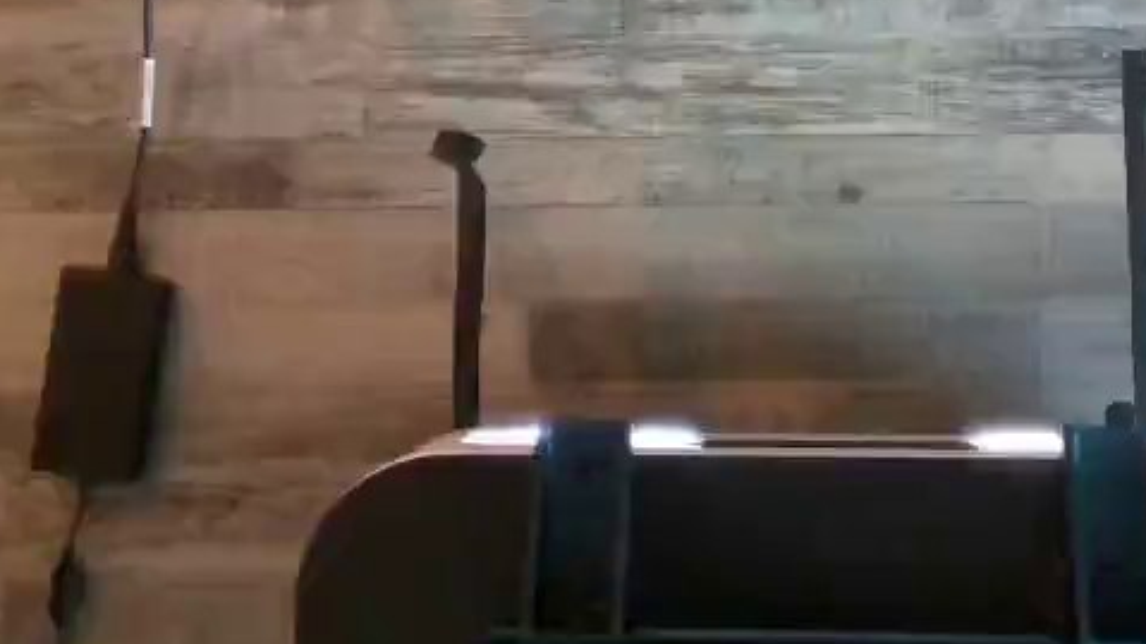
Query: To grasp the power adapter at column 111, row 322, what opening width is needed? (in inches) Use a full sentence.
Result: The physical width of the power adapter at column 111, row 322 comes out to 2.9 inches.
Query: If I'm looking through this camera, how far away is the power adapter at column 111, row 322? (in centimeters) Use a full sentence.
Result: The range from the camera to the power adapter at column 111, row 322 is 98.1 centimeters.
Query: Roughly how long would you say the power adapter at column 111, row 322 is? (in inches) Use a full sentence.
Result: The length of the power adapter at column 111, row 322 is about 5.9 inches.
